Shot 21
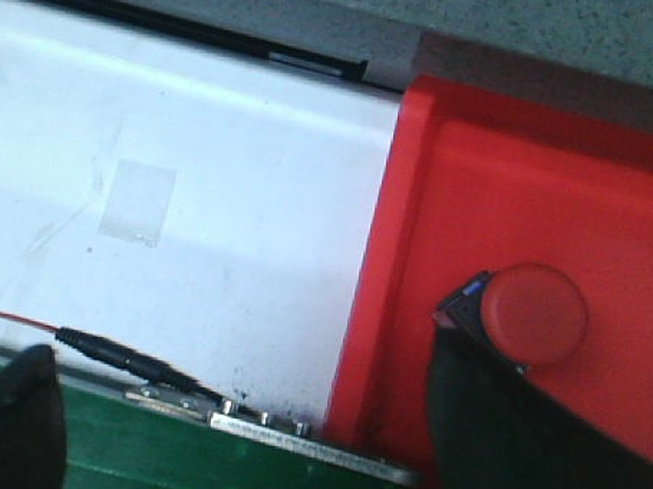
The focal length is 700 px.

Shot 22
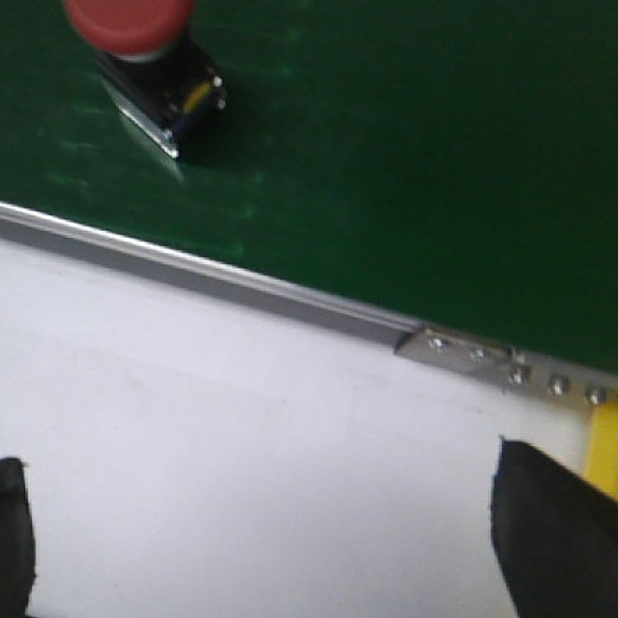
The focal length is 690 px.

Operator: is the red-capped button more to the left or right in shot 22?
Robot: left
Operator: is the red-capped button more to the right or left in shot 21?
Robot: right
